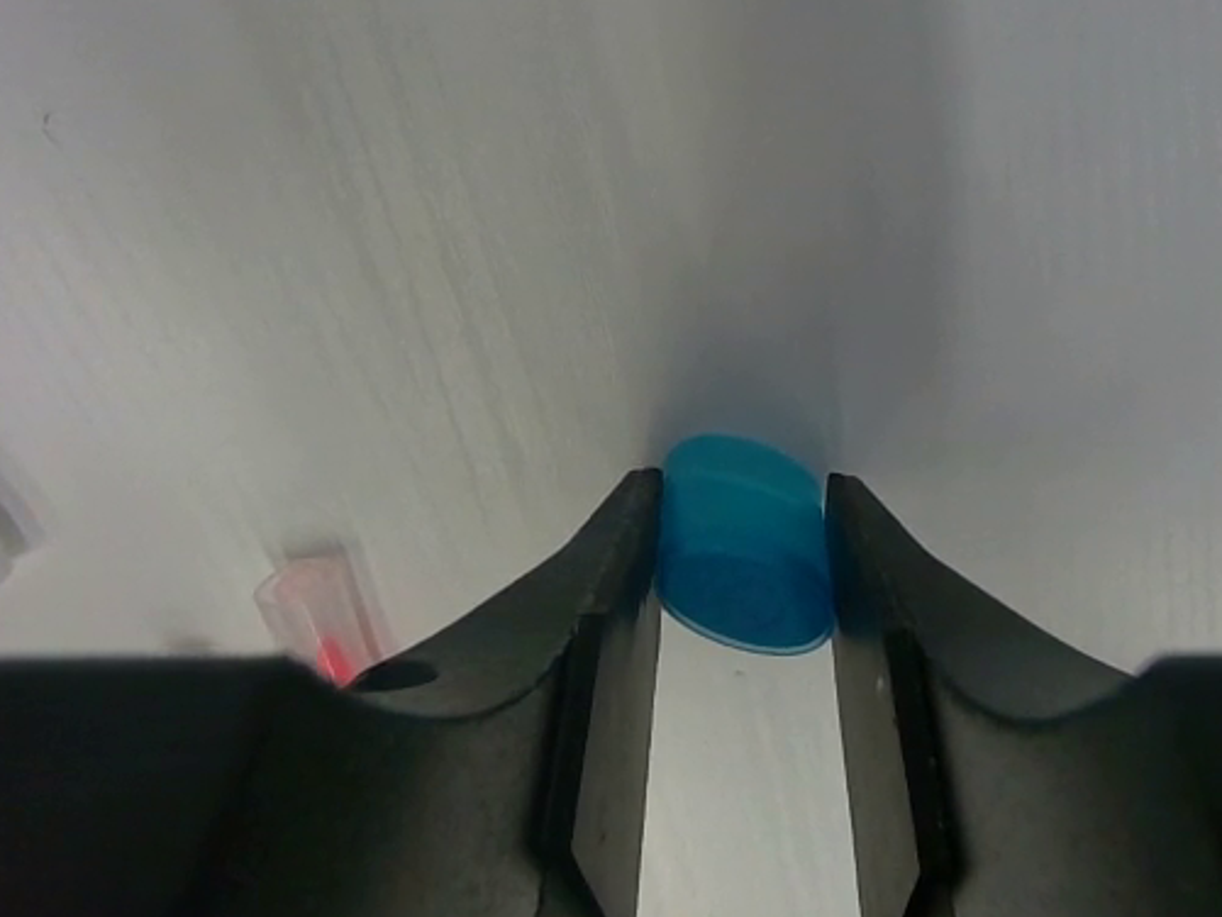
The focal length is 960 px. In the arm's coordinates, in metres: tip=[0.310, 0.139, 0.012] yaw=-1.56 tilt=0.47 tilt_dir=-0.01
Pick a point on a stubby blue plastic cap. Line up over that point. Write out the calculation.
Stubby blue plastic cap: pixel (747, 571)
Going straight down, the gripper lands at: (744, 498)
Offset right in the picture ≈ 0.001 m
Offset up in the picture ≈ -0.001 m
Picture right, in the arm's axes = (cos(yaw), sin(yaw)) = (cos(-1.56), sin(-1.56)) = (0.011, -1.000)
Picture up, in the arm's axes = (-sin(yaw), cos(yaw)) = (1.000, 0.011)
Move = offset right · picture right + offset up · picture up = 0.001 · (0.011, -1.000) + (-0.001) · (1.000, 0.011) = (-0.001, -0.001) m
Goal = tip + move = (0.310, 0.139) + (-0.001, -0.001) = (0.309, 0.138) m
Distance to move = √((-0.001)² + (-0.001)²) = 0.001 m
Already lined up (within 0.02 m)? 0.001 < 0.02, so yes
